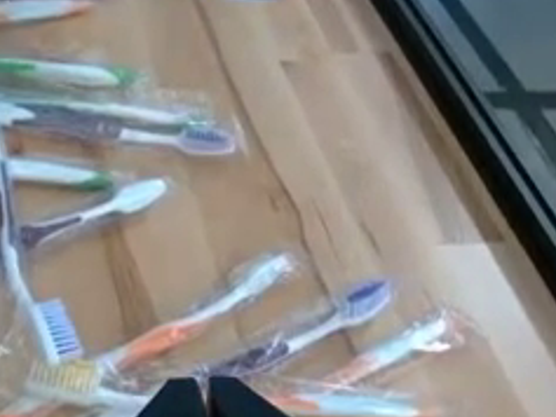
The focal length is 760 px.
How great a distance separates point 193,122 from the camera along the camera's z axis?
45.6 centimetres

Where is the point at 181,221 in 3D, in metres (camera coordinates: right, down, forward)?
(-0.052, 0.007, 0.405)

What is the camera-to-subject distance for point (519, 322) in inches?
16.60

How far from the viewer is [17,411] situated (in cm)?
30.0

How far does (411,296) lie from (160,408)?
0.333 m

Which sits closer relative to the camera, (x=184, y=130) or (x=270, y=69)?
(x=184, y=130)

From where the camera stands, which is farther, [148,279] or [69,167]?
[69,167]

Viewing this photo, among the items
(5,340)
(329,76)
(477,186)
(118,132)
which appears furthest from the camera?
(329,76)

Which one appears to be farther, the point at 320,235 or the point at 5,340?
the point at 320,235

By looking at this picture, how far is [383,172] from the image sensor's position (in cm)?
47.6

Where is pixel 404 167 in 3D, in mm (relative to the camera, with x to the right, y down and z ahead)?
(74, -24, 485)

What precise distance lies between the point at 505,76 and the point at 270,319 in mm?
1982

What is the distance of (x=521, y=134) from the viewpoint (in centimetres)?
205.5

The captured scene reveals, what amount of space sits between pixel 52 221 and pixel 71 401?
0.358 ft

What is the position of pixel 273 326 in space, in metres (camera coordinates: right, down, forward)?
(-0.003, 0.057, 0.372)

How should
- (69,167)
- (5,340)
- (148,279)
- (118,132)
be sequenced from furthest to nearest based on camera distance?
(118,132) > (69,167) > (148,279) > (5,340)

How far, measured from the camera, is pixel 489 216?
18.65 inches

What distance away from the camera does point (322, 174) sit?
0.460 metres

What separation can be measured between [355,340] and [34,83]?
23.7 cm

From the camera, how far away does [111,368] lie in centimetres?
32.2

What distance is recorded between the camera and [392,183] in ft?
1.546

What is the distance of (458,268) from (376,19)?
23.1cm

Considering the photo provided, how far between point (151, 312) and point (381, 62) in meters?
0.278
